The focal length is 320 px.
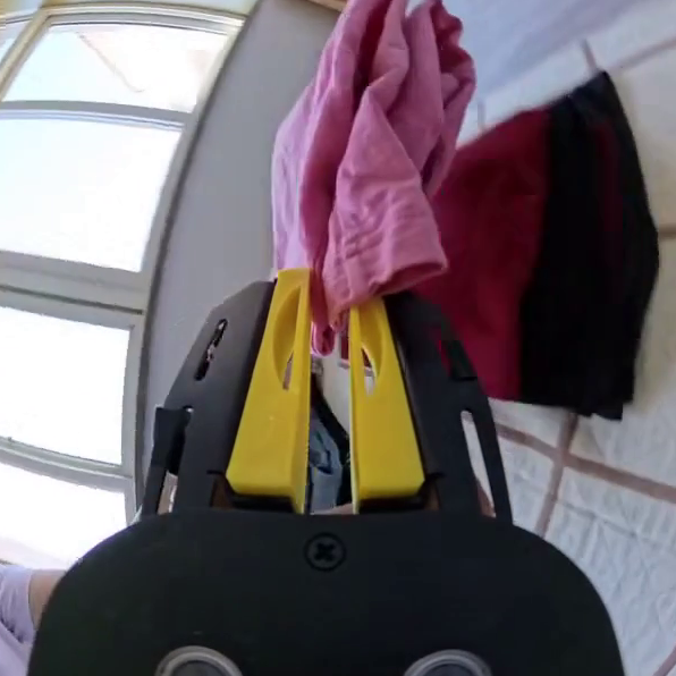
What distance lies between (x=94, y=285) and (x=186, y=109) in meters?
0.770

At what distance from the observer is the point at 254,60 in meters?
0.916

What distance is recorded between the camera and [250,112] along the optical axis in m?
0.938

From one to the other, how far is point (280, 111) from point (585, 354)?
1212 millimetres

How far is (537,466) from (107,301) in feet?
3.682

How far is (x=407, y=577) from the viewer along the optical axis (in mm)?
44

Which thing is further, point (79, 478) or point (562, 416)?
point (79, 478)

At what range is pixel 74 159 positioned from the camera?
86.5 centimetres

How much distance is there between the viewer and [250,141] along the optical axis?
948mm

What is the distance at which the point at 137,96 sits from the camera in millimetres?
920

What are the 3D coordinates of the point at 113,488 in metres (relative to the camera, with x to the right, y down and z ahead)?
(-0.819, 0.567, 0.930)

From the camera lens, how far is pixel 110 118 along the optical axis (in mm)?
888

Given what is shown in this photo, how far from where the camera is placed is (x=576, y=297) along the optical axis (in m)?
0.164

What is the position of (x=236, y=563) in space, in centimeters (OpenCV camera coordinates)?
(-1.7, 3.8, 4.5)

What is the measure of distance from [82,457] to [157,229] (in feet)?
2.881

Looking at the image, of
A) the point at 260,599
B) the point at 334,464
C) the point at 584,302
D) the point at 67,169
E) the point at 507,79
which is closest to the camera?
the point at 260,599

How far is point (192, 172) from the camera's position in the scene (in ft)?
2.948

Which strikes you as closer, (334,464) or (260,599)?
(260,599)

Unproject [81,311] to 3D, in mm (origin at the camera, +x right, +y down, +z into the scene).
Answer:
(-832, -73, 828)

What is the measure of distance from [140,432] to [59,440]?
1.206 feet

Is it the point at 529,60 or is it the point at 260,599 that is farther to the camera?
the point at 529,60

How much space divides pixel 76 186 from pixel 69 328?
1.802ft

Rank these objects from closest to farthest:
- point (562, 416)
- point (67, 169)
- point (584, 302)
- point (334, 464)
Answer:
point (584, 302) → point (562, 416) → point (334, 464) → point (67, 169)
